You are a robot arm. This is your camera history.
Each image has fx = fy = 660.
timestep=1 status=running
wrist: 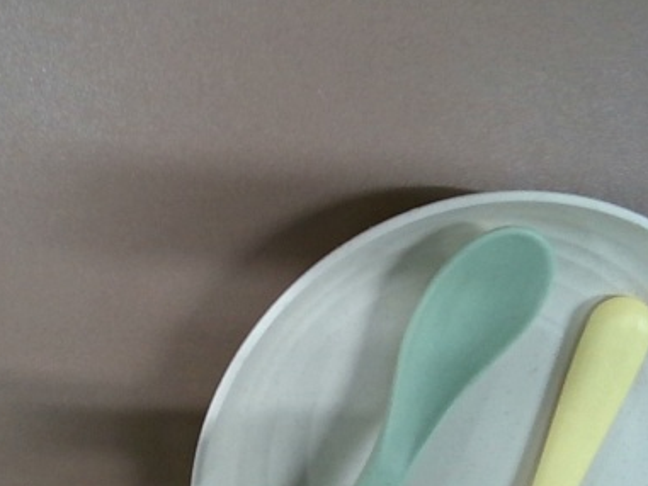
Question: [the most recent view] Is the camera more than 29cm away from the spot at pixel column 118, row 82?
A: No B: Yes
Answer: A

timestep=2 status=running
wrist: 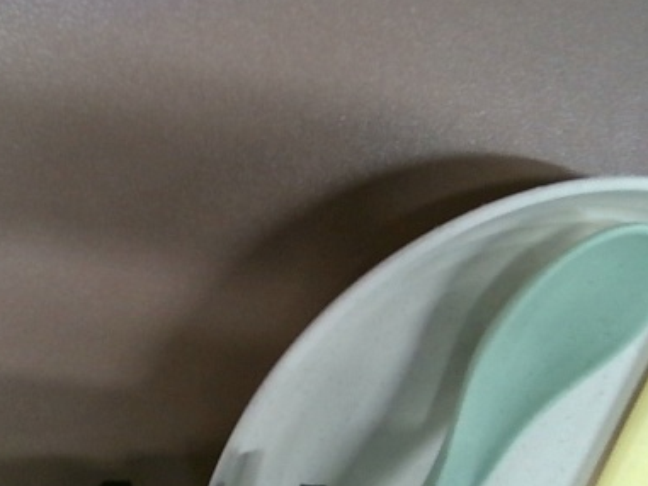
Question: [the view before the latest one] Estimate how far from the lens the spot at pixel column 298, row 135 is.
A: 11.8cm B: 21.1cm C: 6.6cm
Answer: B

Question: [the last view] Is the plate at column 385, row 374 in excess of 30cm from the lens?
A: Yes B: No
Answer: B

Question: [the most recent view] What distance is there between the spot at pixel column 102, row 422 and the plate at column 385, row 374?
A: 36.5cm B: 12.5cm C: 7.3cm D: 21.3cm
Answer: C

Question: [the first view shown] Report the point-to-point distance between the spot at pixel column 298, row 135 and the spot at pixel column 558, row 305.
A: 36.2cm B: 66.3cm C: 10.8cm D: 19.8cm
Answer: C

